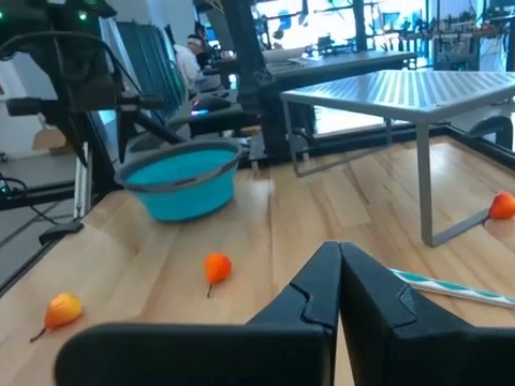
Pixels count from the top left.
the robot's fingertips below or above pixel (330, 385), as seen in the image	Above.
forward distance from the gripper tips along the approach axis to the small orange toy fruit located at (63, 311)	191 millimeters.
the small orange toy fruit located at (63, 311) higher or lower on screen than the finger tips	Lower.
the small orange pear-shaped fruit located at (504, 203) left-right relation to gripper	Right.
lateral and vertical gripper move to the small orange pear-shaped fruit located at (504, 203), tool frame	224 millimeters right and 100 millimeters down.
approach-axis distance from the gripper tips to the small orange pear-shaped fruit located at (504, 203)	292 millimeters.
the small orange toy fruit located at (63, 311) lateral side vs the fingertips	Left.
